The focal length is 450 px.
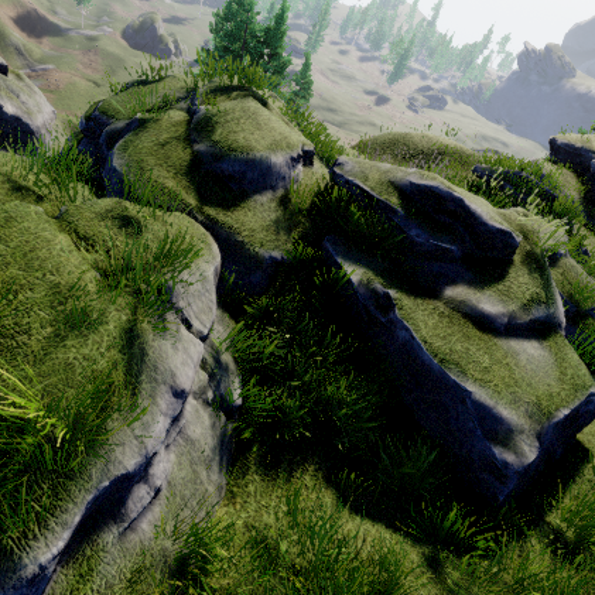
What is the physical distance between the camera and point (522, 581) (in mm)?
5315

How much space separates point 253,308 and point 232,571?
3761 millimetres

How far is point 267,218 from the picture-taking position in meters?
7.99

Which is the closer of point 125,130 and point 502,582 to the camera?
point 502,582

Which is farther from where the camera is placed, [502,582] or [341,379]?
[341,379]

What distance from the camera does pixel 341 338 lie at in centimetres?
751

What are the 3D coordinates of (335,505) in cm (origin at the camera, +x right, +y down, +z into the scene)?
(46, 263, 597)

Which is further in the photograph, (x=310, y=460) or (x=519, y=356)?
(x=519, y=356)

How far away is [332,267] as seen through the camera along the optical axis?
7.82 metres

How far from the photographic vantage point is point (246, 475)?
5978 mm

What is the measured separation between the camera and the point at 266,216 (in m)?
7.98

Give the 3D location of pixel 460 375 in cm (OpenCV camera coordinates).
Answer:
(214, 101, 625)

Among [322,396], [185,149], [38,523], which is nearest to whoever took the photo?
[38,523]

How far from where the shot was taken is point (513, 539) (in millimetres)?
5990

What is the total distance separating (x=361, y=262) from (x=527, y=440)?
137 inches

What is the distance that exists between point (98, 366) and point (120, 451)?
2.46 feet

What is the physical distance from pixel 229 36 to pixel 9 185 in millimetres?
30569

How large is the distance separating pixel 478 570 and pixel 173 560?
3181 mm

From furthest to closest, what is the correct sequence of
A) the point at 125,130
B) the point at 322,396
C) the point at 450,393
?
1. the point at 125,130
2. the point at 322,396
3. the point at 450,393

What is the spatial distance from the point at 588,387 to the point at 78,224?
7354mm

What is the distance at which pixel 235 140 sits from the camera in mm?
7814

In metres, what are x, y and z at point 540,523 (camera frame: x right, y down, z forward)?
(3.13, 2.91, 6.27)

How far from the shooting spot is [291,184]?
28.2 ft
